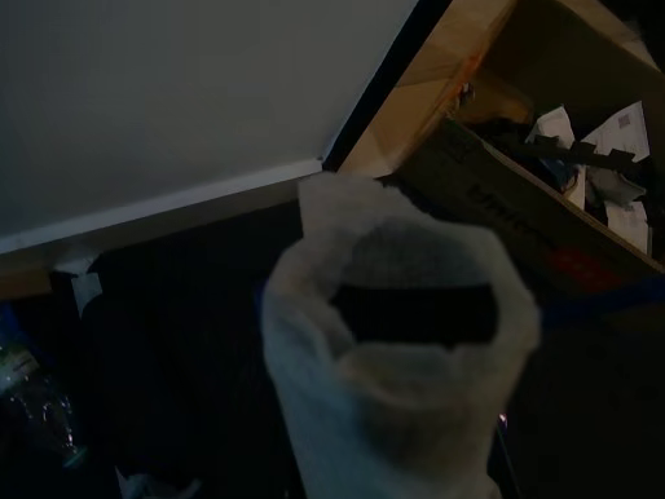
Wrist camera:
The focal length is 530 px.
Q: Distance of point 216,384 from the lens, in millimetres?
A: Approx. 590 mm
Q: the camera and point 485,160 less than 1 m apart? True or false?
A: True
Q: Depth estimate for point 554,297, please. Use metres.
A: Approx. 0.759 m
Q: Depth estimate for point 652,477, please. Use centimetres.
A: Approx. 70.8 cm
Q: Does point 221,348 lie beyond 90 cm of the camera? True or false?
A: False
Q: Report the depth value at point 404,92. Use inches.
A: Approx. 31.4 in
